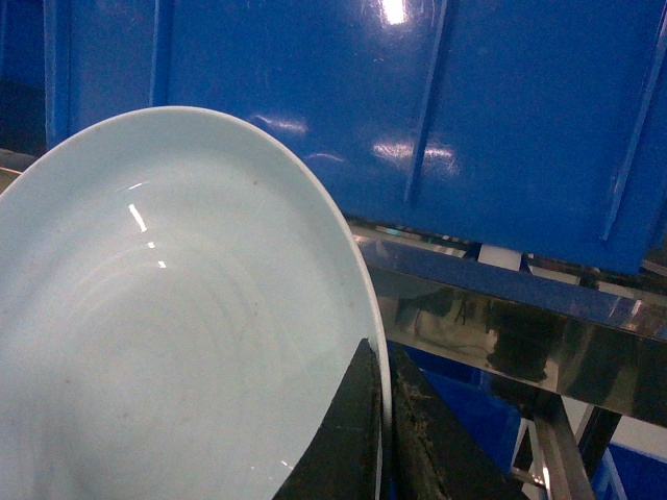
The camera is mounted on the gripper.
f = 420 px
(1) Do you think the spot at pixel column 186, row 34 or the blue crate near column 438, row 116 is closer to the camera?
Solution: The blue crate near column 438, row 116.
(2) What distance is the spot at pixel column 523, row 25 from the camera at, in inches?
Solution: The spot at pixel column 523, row 25 sits about 8.1 inches away.
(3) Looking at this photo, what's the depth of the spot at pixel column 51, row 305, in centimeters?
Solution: Depth: 14.9 centimeters.
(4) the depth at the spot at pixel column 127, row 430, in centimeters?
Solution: Looks like 12.8 centimeters.
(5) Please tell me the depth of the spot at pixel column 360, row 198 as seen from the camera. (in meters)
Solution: 0.251 meters.
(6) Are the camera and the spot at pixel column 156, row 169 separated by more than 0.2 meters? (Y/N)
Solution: N.
